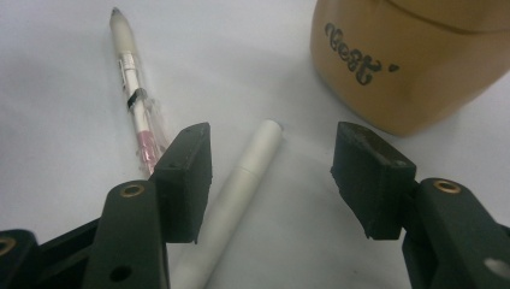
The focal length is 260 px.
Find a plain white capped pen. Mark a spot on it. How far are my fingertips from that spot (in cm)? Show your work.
Where the fingertips would meet: pixel (275, 159), depth ≈ 11.2 cm
Plain white capped pen: pixel (241, 199), depth ≈ 10.8 cm
Forward = object depth - fingertip depth = 10.8 - 11.2 = -0.4 cm
Right of the fingertips ≈ -1.4 cm
Down from the fingertips ≈ 1.6 cm
Distance = √(forward² + right² + down²) = √((-0.4)² + (-1.4)² + 1.6²) = 2.2 cm
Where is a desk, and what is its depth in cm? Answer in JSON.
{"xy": [54, 90], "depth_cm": 15.4}
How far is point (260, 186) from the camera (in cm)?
11.6
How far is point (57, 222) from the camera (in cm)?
11.5
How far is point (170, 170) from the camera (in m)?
0.069
